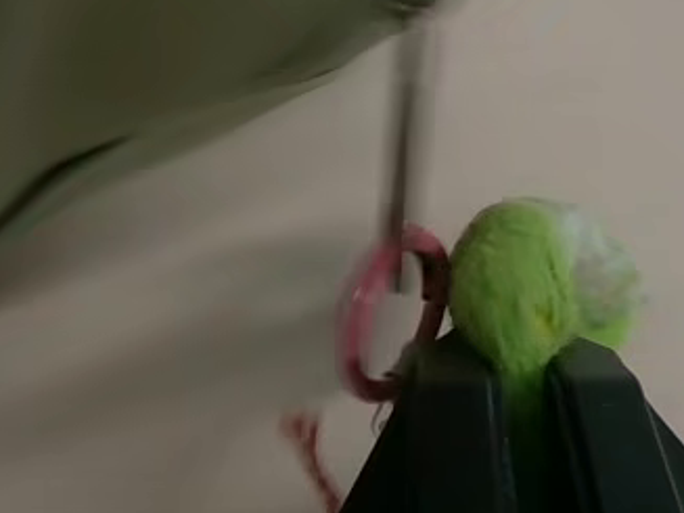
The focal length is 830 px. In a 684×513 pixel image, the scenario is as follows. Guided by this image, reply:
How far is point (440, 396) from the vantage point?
7.4 cm

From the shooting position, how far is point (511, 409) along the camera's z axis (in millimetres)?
80

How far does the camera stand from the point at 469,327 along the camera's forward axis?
8.6cm

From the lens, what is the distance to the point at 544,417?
0.079 meters

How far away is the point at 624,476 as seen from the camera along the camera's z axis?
6.7 cm

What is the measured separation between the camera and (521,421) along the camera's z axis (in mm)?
80

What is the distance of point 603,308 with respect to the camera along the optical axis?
9.5 cm
